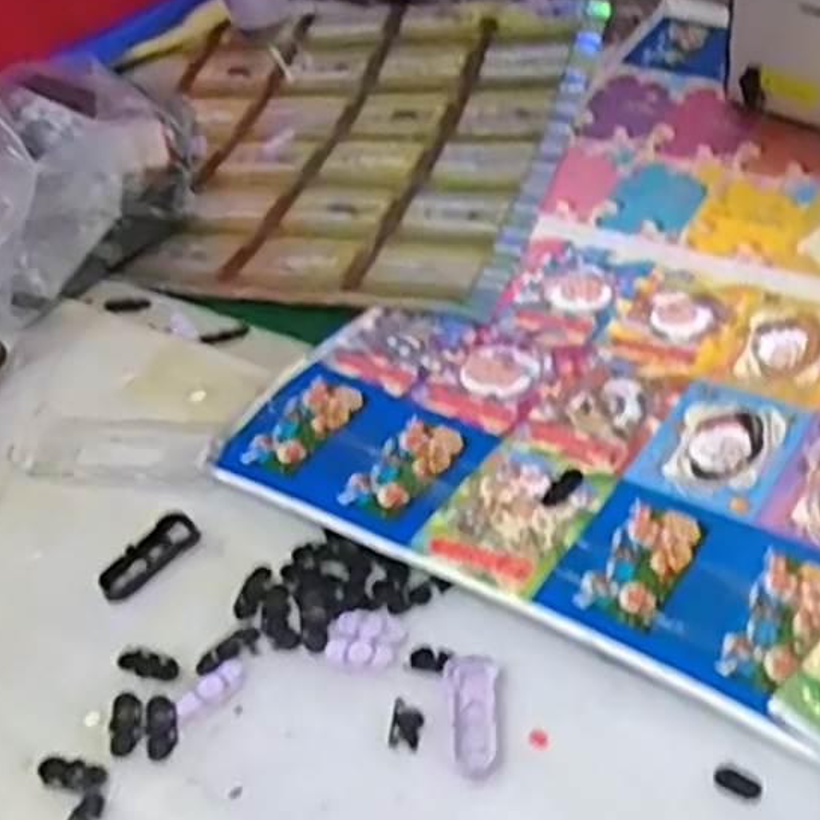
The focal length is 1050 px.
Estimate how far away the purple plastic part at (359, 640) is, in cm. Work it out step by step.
Endpoints: (327, 639), (405, 639)
Real size ≈ 3.3 cm
Apparent size = 405 - 327 = 78 px
Distance from the camera = focal length * real size / apparent size = 1050 * 3.3 / 78 = 44.4 cm
